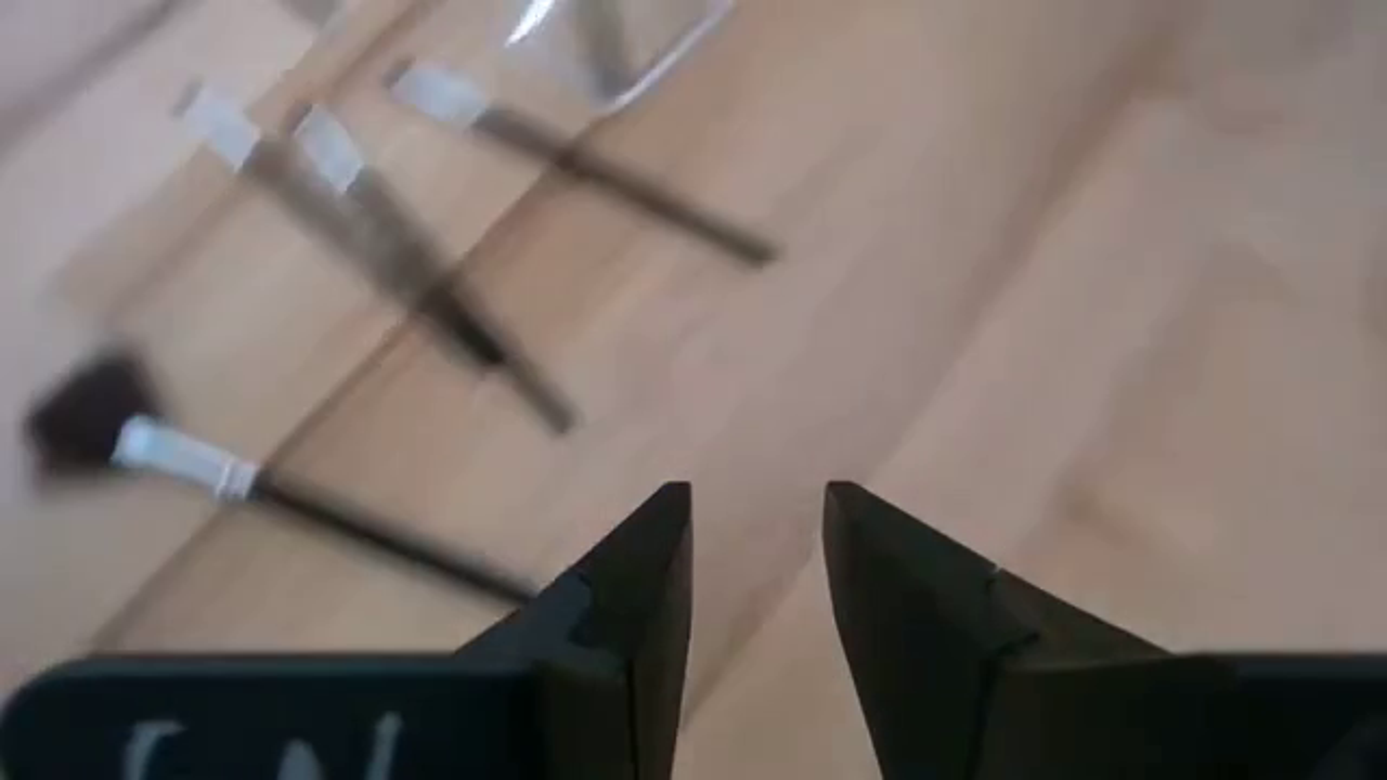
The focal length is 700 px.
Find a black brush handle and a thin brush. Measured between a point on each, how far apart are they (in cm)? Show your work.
Black brush handle: at (512, 128), depth ≈ 22.6 cm
Thin brush: at (456, 310), depth ≈ 21.0 cm
Gap in the image plane ≈ 6.2 cm
Depth gap = 22.6 − 21.0 = 1.6 cm
Distance = √(gap in the image plane² + depth gap²) = √(6.2² + 1.6²) = 6.4 cm
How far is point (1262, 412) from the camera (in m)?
0.216
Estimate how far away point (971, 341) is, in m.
0.217
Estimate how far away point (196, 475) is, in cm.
19.4
